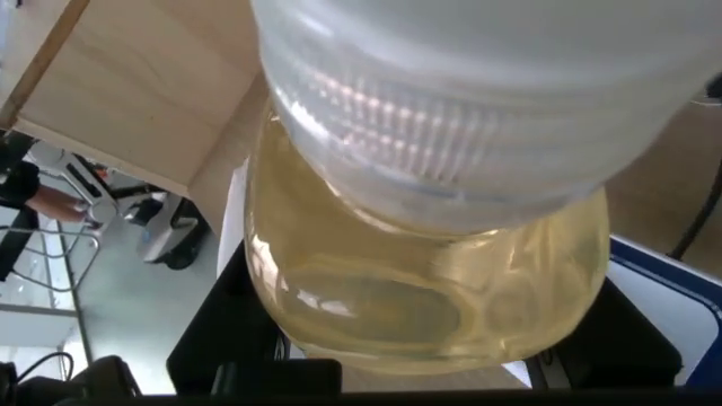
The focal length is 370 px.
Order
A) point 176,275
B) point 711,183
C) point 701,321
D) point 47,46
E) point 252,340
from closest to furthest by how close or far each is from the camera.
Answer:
point 252,340
point 701,321
point 711,183
point 47,46
point 176,275

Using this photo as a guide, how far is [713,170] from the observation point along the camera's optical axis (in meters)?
0.242

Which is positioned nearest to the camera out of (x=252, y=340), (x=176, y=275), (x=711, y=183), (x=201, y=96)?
(x=252, y=340)

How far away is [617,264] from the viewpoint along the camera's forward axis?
0.208 metres

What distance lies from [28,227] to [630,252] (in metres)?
3.016

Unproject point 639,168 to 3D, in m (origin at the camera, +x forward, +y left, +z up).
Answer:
(0.267, -0.204, 0.023)

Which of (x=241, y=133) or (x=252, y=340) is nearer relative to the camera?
(x=252, y=340)

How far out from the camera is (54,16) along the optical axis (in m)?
0.468

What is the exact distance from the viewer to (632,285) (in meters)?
0.203

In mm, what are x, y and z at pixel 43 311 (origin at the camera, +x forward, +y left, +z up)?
(2193, 1914, -676)

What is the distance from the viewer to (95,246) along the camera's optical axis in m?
2.610

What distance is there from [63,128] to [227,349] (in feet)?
2.000

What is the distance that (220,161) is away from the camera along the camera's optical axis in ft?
2.106

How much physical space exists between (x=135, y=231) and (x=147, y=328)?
0.755 meters

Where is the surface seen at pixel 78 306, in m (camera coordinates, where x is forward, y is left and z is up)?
(2.397, 1.861, -0.701)

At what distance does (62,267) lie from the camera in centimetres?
258.2

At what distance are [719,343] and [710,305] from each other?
18 millimetres

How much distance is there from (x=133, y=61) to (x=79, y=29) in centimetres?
6.8

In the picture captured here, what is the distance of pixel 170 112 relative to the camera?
592mm

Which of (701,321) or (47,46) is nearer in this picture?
(701,321)

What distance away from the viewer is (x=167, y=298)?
1.928m

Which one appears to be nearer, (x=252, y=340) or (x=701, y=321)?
(x=252, y=340)

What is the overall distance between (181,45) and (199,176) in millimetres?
221
